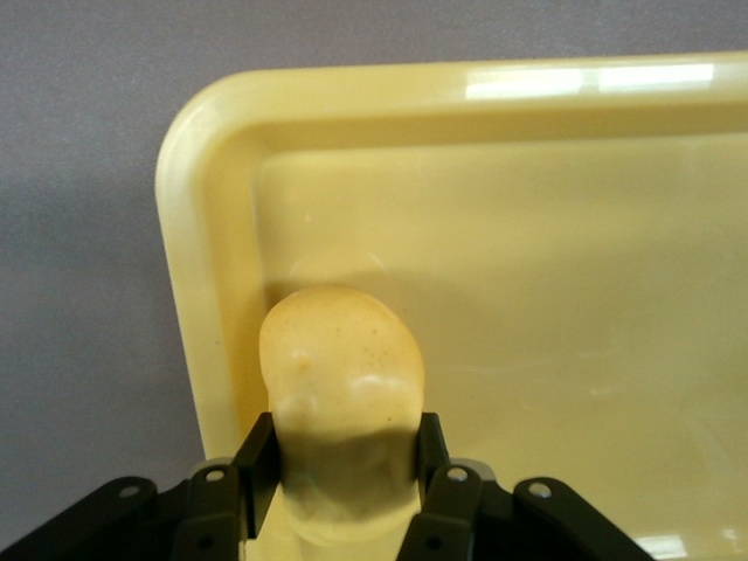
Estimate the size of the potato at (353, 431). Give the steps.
Real size ~ 8.2 cm
Opposite edges: (327, 287), (373, 538)
Size in the image = sqrt((373 - 327)**2 + (538 - 287)**2) = 255 px
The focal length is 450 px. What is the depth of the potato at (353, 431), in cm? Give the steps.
Depth = focal length * real size / size in the image = 450 * 8.2 / 255 = 14.5 cm
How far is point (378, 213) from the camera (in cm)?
17.7
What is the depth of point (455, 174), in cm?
17.3
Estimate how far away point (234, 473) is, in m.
0.117
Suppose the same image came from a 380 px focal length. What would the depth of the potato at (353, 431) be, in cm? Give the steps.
Depth = focal length * real size / size in the image = 380 * 8.2 / 255 = 12.2 cm
